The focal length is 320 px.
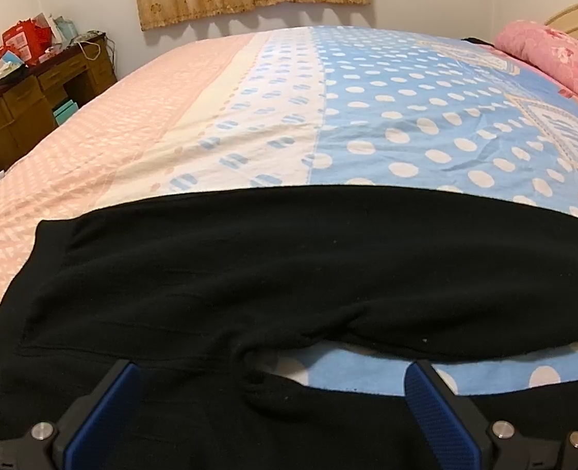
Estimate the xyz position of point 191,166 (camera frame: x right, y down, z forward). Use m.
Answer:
(-0.107, -0.077, 0.333)

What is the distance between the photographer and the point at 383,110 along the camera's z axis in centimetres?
41.3

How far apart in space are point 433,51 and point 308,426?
1.021m

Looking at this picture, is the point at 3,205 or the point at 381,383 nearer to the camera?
the point at 381,383

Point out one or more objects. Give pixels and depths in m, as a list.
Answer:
- bed (384,117): 0.396 m
- cluttered wooden desk (28,102): 1.150 m

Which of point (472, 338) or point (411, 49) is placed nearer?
point (472, 338)

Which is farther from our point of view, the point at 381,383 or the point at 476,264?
the point at 476,264

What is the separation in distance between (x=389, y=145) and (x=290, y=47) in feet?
2.131

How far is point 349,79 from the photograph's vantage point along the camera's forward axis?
528mm

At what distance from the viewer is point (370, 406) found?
0.431 feet

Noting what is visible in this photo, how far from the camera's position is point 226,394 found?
0.143m

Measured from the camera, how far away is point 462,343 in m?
0.152

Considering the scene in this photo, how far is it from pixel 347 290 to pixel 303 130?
0.251 m

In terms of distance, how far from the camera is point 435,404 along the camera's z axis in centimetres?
8.0

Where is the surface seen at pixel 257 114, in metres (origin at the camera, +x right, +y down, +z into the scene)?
(-0.042, -0.170, 0.419)

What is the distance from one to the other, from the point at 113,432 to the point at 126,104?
659 mm

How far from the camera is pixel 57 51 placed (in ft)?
4.385

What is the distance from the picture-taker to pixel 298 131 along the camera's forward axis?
0.370 meters
